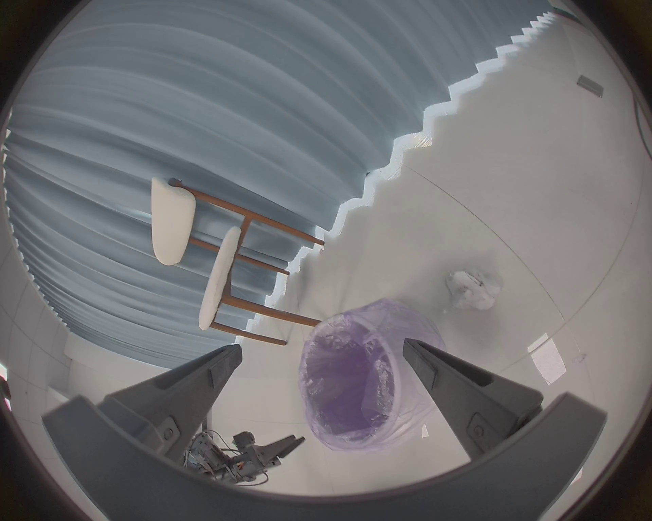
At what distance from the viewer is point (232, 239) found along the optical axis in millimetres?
537

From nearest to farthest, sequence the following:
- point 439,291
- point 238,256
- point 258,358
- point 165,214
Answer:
point 439,291 → point 165,214 → point 238,256 → point 258,358

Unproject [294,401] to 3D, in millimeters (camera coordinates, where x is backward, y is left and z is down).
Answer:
(-665, 140, 639)

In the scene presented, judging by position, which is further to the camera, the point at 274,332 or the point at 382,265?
the point at 274,332

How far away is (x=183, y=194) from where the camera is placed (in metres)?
0.451

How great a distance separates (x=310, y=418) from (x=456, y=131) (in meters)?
0.928

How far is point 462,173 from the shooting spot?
0.414 meters

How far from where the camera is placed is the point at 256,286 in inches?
41.61

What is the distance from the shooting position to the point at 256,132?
1.535 ft

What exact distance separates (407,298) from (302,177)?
598 millimetres

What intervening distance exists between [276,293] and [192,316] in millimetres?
731

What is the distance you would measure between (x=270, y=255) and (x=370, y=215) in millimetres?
603

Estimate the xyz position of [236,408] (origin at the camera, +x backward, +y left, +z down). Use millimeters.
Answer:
(-1162, 785, 1307)

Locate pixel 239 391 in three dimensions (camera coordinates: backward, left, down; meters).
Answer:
(-1.199, 0.739, 1.120)

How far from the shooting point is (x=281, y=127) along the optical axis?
493 millimetres

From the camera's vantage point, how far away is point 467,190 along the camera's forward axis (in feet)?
1.284

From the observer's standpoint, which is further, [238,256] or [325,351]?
[238,256]

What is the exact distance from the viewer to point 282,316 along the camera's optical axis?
53.4cm

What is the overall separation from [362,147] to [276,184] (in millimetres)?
361

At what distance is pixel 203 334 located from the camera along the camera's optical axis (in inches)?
51.94

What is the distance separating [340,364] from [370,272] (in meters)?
0.335

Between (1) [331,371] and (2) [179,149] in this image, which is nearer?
(1) [331,371]

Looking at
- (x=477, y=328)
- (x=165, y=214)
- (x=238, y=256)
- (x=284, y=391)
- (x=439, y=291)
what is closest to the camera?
(x=477, y=328)
